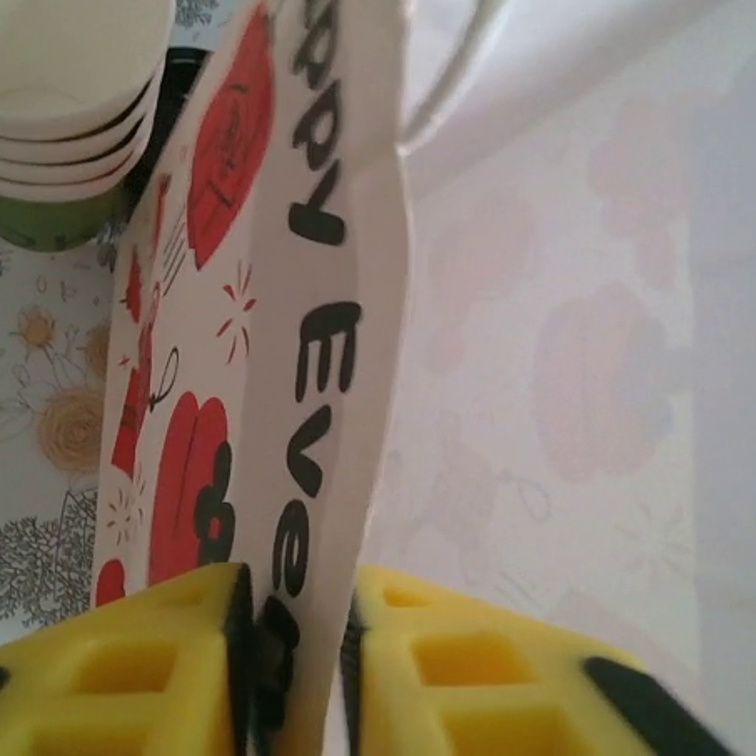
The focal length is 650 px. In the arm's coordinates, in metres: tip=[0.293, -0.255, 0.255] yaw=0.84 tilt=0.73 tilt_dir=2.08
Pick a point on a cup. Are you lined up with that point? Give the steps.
Cup: pixel (10, 24)
Going straight down, the gripper lands at: (295, 594)
Error right in the picture: about -0.069 m
Error up in the picture: about 0.191 m
Picture right, in the arm's axes = (cos(yaw), sin(yaw)) = (cos(0.84), sin(0.84)) = (0.667, 0.745)
Picture up, in the arm's axes = (-sin(yaw), cos(yaw)) = (-0.745, 0.667)
Move = error right * picture right + error up * picture up = -0.069 * (0.667, 0.745) + 0.191 * (-0.745, 0.667) = (-0.188, 0.076) m
Goal = tip + move = (0.293, -0.255) + (-0.188, 0.076) = (0.105, -0.179) m
Distance to move = sqrt((-0.188)^2 + 0.076^2) = 0.203 m
Lined up (within 0.02 m)? 0.203 >= 0.02, so no
